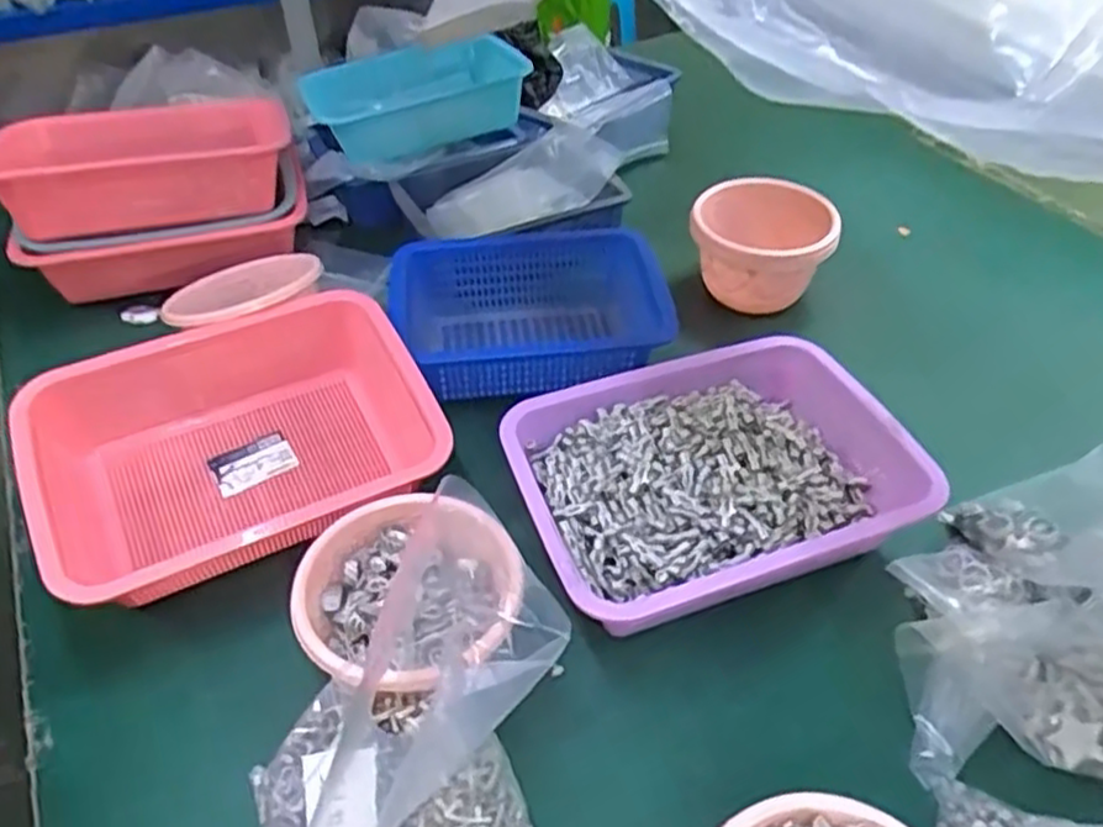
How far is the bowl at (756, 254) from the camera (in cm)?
89.2
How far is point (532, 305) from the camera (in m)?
0.773
